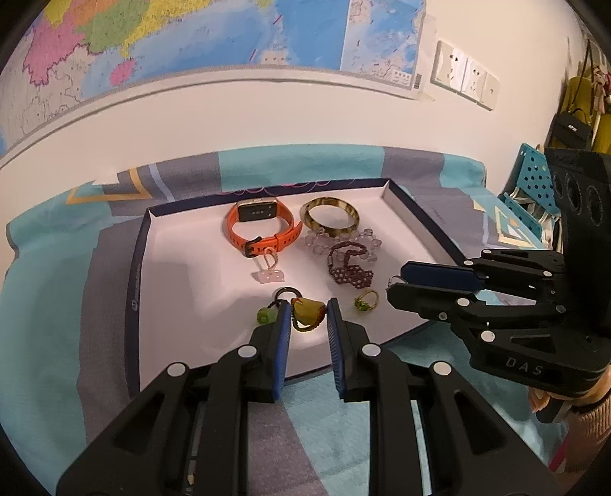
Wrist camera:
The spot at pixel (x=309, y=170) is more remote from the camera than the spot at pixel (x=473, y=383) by 18.4 centimetres.
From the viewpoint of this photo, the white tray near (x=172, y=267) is 18.9 centimetres away.
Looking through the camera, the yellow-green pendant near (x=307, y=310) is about 12.1 centimetres away.
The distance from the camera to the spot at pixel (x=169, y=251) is 20.2 centimetres.
